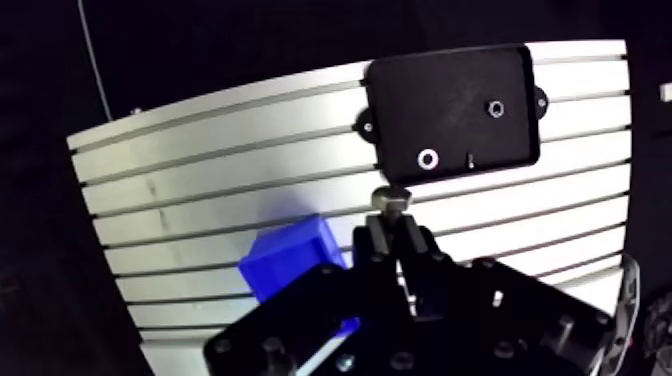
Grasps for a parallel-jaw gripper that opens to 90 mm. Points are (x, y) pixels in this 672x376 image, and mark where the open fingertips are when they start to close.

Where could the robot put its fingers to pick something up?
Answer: [[298, 207], [302, 254]]

